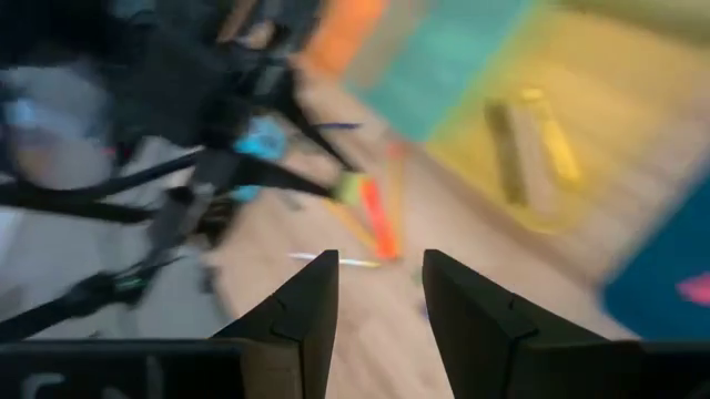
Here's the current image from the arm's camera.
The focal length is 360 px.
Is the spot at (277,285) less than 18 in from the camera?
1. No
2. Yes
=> 1. No
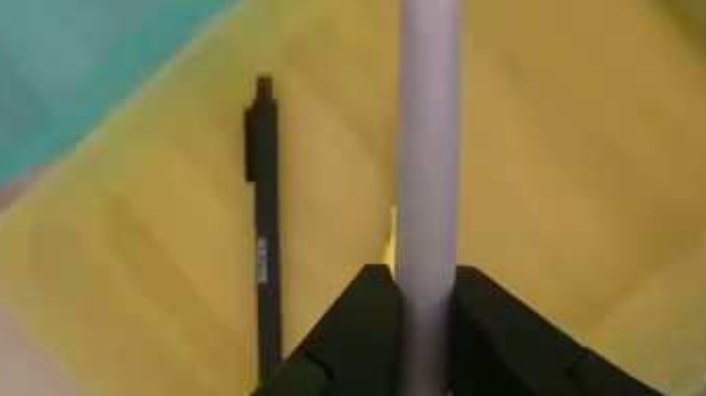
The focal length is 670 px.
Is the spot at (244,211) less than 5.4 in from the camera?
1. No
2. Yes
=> 1. No
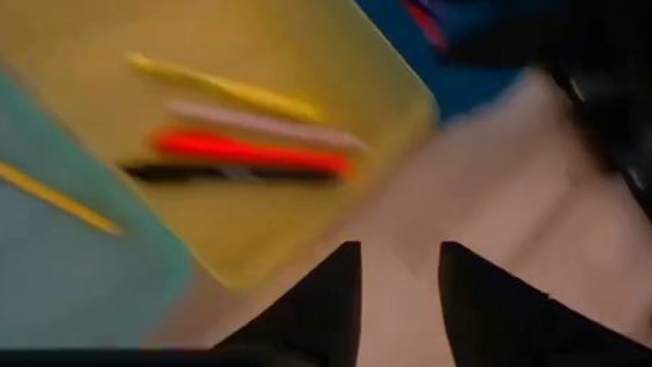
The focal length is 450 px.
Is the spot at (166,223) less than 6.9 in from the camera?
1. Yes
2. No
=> 2. No
